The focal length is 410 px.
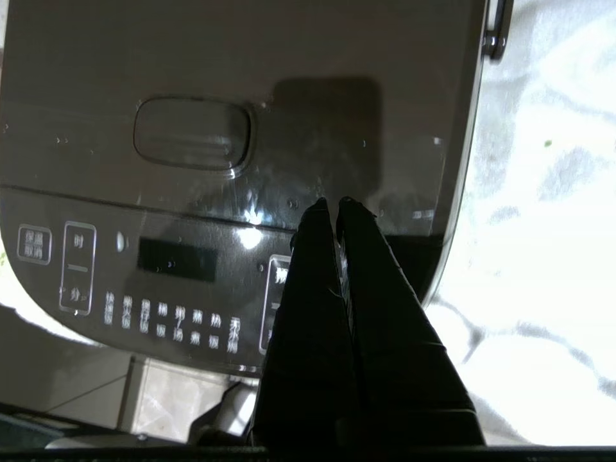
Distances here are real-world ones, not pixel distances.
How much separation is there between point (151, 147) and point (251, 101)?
5.5 cm

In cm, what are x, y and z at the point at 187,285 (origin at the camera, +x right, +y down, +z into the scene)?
(-5.9, 2.6, 20.1)

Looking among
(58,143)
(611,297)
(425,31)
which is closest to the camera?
(425,31)

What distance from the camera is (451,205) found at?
177mm

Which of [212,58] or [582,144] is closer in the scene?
[212,58]

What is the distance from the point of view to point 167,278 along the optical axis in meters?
0.203

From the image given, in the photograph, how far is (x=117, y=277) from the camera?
209 millimetres

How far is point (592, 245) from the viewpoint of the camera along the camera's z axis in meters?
0.334

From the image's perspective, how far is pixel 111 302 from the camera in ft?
0.692

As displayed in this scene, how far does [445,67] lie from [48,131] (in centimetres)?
19.7

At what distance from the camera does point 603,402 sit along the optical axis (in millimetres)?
330

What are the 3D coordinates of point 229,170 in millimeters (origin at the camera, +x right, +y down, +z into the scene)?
(-37, -28, 192)

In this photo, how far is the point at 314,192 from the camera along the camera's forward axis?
0.184 m

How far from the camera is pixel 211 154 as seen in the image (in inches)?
7.59

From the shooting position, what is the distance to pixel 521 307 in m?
0.341

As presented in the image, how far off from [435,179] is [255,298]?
98 mm

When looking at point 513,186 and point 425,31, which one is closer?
point 425,31

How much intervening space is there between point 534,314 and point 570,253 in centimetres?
5.8

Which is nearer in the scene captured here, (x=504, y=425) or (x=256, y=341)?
(x=256, y=341)

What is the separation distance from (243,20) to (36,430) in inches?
17.64

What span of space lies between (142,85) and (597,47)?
35.7 cm

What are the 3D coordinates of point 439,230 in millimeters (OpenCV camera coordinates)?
(56, 0, 177)

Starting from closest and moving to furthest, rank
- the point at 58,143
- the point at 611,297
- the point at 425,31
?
1. the point at 425,31
2. the point at 58,143
3. the point at 611,297
